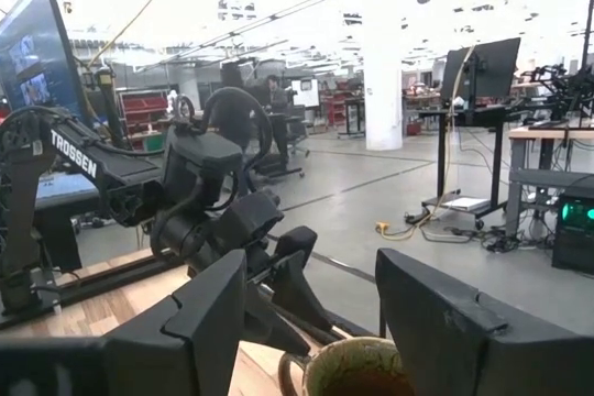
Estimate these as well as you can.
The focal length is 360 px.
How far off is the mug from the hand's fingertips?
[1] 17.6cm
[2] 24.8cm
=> 2
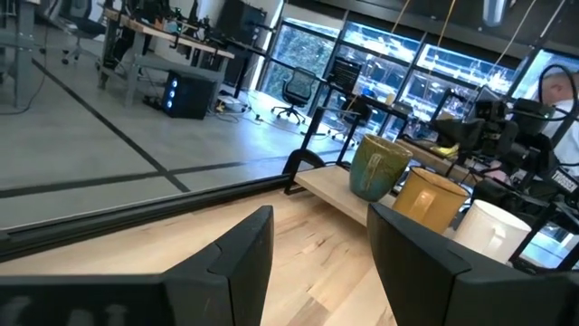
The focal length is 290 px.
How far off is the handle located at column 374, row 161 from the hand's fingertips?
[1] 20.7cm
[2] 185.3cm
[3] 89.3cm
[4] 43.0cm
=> 4
